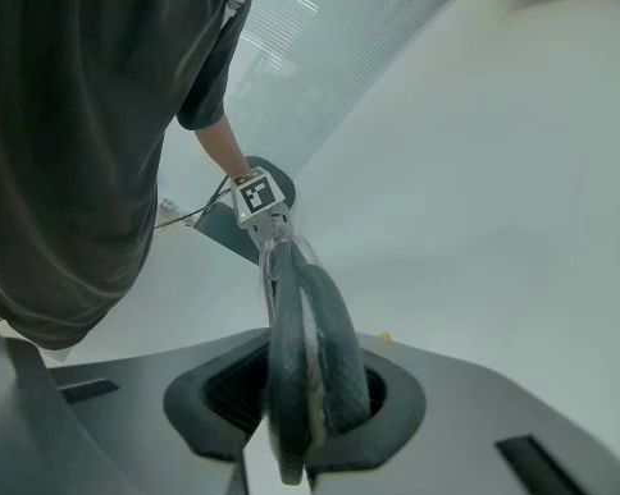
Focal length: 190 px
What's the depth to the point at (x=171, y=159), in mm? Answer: About 1033 millimetres.
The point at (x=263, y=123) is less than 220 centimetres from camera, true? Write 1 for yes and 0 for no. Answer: 1
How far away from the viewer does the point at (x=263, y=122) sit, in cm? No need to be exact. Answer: The point at (x=263, y=122) sits about 100 centimetres away.
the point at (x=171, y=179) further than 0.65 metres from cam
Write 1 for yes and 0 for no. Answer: 1
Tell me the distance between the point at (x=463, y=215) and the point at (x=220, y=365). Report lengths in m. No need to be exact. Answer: Around 0.52 metres, point to point.
